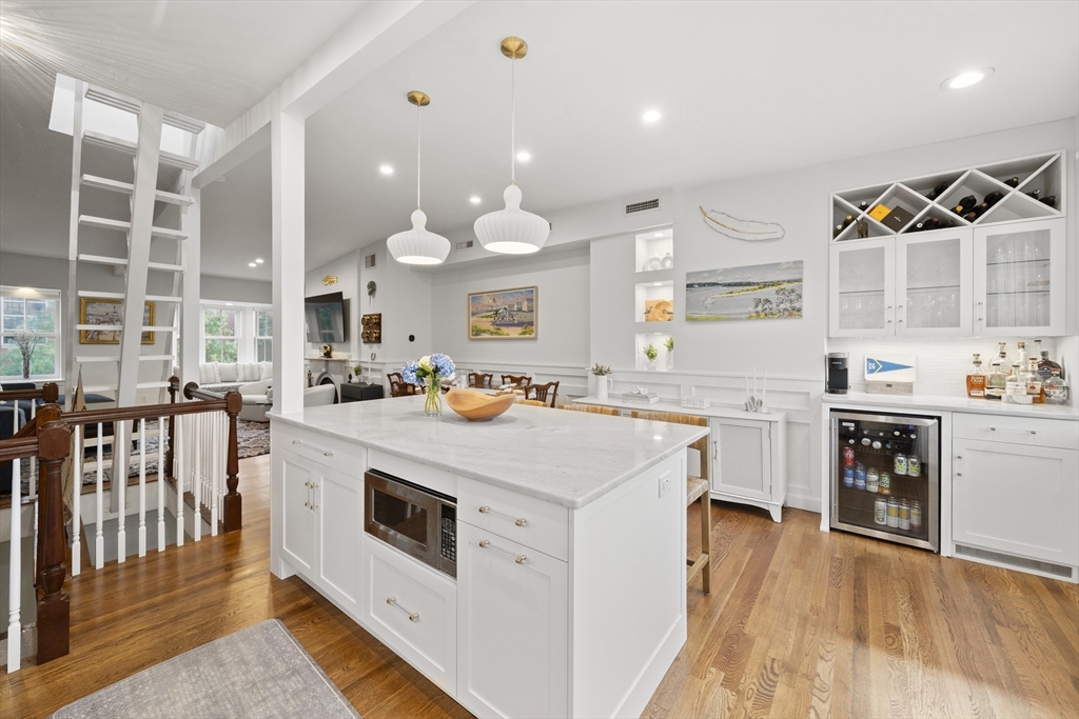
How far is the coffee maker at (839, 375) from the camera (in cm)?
304.5
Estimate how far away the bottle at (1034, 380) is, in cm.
246.2
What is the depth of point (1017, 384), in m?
2.497
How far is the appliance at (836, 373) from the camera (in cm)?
304.5
